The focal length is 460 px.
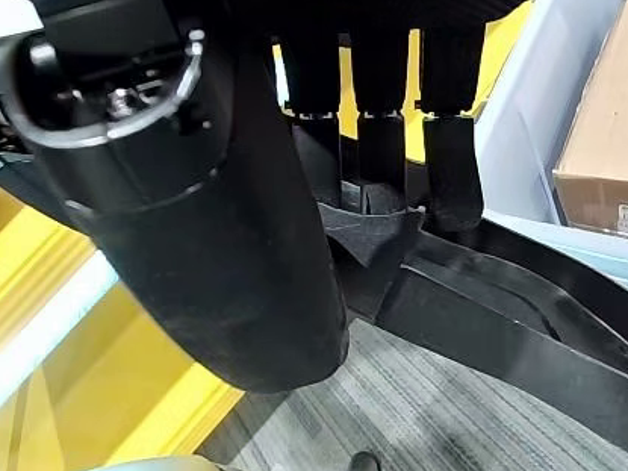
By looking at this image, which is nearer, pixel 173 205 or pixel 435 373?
pixel 173 205

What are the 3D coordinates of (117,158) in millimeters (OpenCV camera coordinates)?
(-25, -10, 58)

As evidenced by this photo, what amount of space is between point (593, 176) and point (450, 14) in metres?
0.450

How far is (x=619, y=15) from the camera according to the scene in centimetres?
47.2

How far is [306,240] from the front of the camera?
0.084 m

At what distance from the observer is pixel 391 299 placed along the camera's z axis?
0.415 feet

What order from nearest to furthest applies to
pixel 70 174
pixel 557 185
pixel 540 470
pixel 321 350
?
pixel 70 174 → pixel 321 350 → pixel 557 185 → pixel 540 470

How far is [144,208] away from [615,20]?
59.1 cm

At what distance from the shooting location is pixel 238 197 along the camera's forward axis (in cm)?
6.9

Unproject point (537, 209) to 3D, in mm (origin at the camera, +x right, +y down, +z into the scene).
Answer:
(243, -29, 487)

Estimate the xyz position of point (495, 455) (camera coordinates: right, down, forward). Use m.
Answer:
(0.285, 0.341, 0.739)

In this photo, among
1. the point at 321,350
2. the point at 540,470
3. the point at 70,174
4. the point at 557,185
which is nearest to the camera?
the point at 70,174

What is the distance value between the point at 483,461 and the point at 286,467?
1.247ft

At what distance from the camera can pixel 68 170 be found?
6.0 cm

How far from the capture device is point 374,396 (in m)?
0.905

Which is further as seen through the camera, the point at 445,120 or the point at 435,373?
the point at 435,373

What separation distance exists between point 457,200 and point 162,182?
0.293 ft

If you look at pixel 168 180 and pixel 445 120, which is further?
pixel 445 120

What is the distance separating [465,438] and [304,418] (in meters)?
0.329

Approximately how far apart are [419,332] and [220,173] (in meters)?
0.087

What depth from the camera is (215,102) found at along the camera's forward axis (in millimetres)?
60

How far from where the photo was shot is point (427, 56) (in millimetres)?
114

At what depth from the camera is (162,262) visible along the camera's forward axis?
0.072m
